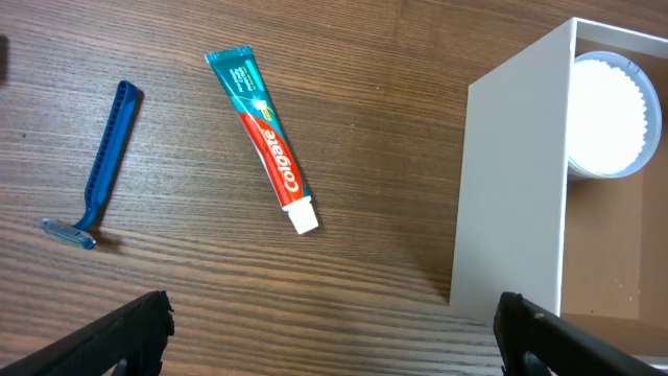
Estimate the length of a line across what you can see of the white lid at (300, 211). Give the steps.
Physical size: about 2.2 cm
Endpoints: (296, 201), (308, 229)
Size in pixels = sqrt((308 - 296)^2 + (229 - 201)^2) = 30 px
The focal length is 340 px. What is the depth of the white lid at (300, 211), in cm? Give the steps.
Depth = focal length * physical size / size in pixels = 340 * 2.2 / 30 = 24.9 cm
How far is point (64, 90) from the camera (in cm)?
23.3
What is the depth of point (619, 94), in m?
0.212
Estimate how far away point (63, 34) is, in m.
0.235
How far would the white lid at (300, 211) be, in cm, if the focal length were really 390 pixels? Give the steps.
Depth = focal length * physical size / size in pixels = 390 * 2.2 / 30 = 28.6 cm
